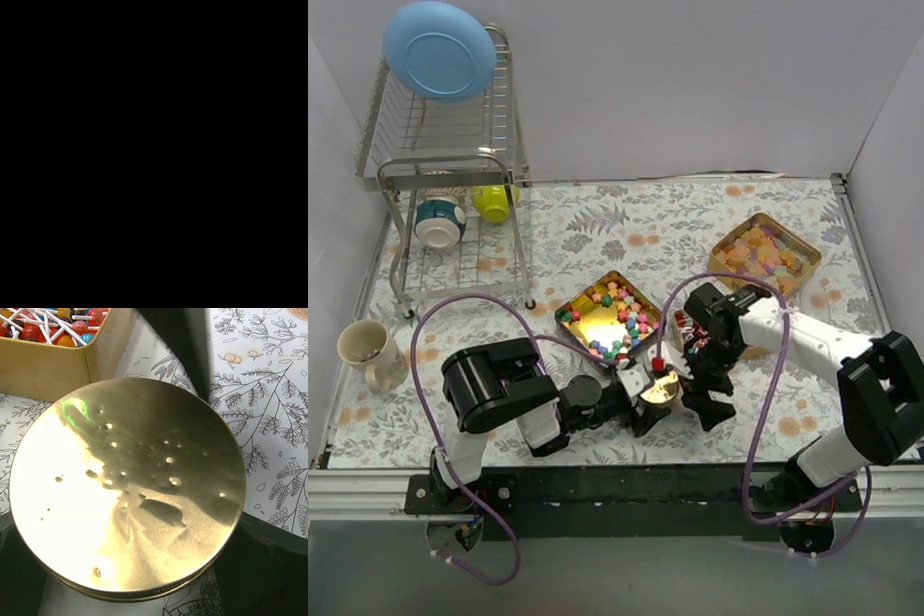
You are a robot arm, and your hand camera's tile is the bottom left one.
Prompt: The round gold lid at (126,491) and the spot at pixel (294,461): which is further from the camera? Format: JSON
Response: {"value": "spot at pixel (294,461)"}

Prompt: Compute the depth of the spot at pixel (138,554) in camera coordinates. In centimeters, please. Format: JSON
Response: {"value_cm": 7.7}

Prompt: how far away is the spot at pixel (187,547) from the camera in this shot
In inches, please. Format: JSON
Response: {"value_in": 3.1}

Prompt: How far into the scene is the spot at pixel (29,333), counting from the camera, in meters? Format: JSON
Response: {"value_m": 0.202}

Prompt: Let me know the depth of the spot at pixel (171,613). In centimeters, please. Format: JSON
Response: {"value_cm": 12.7}

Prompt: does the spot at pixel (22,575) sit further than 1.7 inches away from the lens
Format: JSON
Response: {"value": true}

